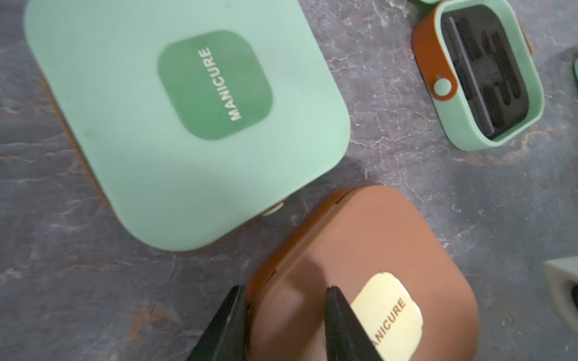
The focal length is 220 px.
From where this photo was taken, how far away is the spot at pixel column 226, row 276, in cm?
Depth: 11.0 centimetres.
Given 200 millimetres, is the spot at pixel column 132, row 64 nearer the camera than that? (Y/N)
Y.
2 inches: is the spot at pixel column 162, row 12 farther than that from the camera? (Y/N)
Y.
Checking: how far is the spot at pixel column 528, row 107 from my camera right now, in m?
Depth: 0.196 metres.
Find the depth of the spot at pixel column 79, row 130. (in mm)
Roughly 73 millimetres.
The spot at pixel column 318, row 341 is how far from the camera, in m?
The depth is 0.095 metres.
